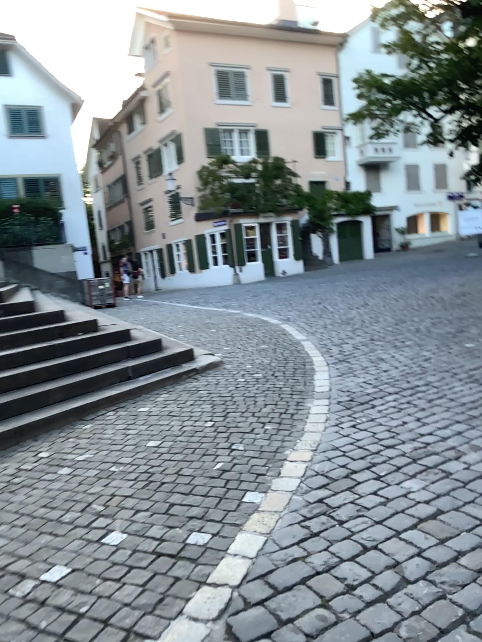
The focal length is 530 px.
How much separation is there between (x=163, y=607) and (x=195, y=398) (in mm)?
2853

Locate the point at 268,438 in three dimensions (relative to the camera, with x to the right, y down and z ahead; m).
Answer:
(0.20, 0.89, 3.79)

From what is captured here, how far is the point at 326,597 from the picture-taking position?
80.0 inches

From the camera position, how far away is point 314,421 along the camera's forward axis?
160 inches

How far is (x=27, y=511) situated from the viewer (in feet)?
9.77

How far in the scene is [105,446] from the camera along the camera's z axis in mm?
3879

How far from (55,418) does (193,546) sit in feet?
8.27

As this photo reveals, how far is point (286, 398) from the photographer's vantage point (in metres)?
4.68

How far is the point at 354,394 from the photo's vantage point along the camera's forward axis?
15.2 ft

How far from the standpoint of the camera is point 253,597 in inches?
82.1

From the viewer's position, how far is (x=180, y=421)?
431 centimetres

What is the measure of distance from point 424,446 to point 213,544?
1.51 m

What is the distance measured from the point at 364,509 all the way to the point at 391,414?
4.77 feet

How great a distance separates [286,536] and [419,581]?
0.66 meters

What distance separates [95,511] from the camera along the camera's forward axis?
9.52ft

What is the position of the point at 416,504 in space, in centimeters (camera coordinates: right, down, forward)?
(87, 93, 261)

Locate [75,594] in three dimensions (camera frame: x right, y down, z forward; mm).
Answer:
(-677, 1155, 2193)
